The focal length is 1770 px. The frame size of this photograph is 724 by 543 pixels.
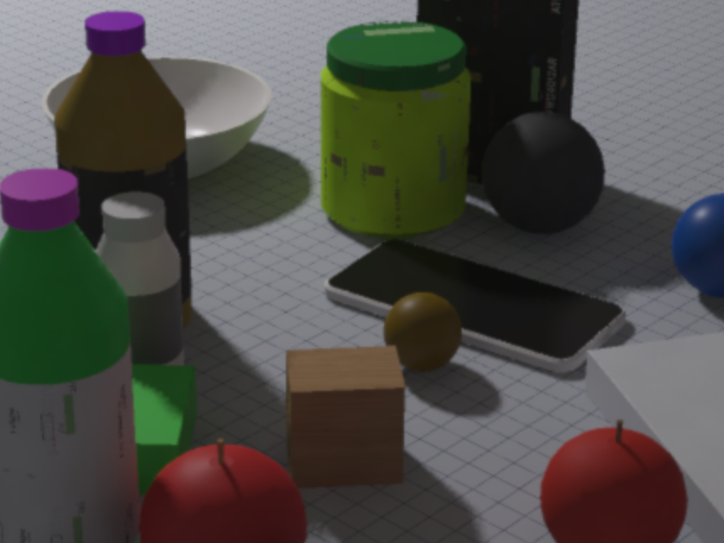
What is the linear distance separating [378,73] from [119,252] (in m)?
0.214

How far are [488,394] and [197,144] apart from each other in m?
0.275

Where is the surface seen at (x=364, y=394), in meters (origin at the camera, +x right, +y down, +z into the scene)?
(0.001, 0.055, 0.789)

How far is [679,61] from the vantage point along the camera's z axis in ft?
4.275

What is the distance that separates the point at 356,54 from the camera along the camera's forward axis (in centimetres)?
100.4

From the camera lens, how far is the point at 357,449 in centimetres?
80.2

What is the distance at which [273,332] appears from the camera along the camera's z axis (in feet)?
3.075

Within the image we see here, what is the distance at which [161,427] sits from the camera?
0.802 m

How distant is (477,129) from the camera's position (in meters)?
1.091

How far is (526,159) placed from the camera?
100.3 centimetres

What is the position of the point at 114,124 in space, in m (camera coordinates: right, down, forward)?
(-0.122, -0.072, 0.870)

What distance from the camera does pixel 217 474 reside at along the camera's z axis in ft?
2.317

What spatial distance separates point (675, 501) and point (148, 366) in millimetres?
263

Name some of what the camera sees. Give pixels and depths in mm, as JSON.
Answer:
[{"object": "phone", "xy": [482, 303], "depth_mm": 951}]
